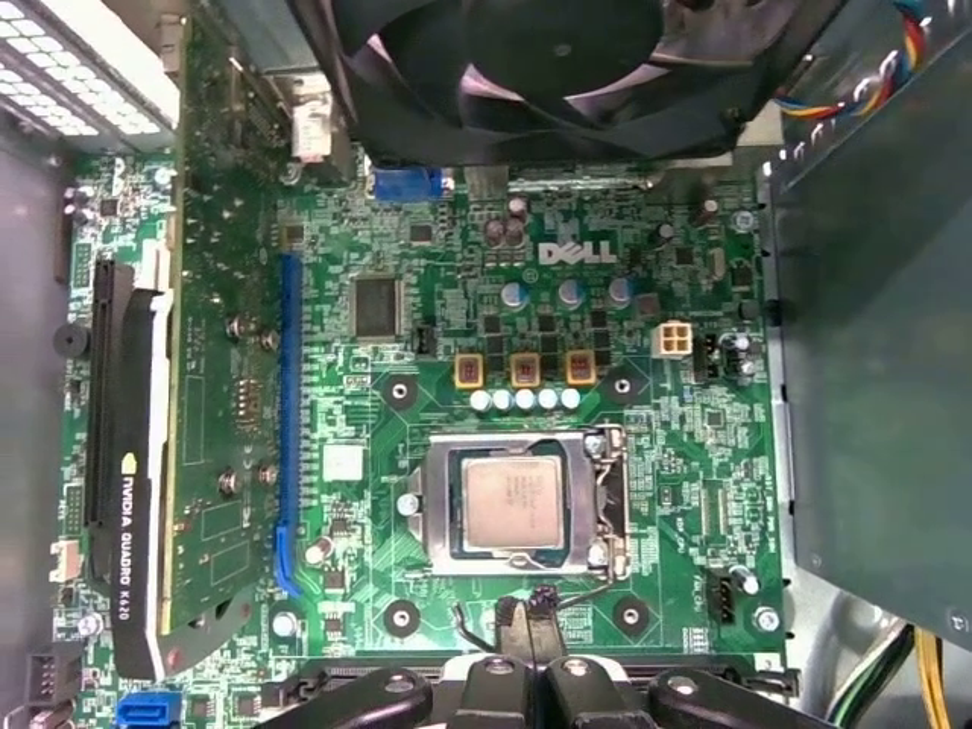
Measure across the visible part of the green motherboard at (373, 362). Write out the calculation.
Actual size ≈ 23.9 cm
Edges: (67, 379), (763, 342)
Size in pixels = √((763 - 67)² + (379 - 342)²) = 697 px
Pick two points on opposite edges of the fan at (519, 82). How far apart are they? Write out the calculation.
Actual size ≈ 9.3 cm
Edges: (331, 82), (781, 82)
Size in pixels = 781 - 331 = 450 px
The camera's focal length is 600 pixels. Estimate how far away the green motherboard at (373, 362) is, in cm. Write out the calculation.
Distance = focal length × actual size / size in pixels = 600 × 23.9 / 697 = 20.6 cm
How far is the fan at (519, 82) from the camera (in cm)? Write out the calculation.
Distance = focal length × actual size / size in pixels = 600 × 9.3 / 450 = 12.4 cm
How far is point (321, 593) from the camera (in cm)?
20.0
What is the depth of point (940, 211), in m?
0.13
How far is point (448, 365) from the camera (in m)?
0.21
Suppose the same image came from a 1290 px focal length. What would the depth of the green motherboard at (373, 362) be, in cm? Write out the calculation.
Distance = focal length × actual size / size in pixels = 1290 × 23.9 / 697 = 44.2 cm
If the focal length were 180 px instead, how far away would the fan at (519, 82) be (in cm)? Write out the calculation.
Distance = focal length × actual size / size in pixels = 180 × 9.3 / 450 = 3.7 cm
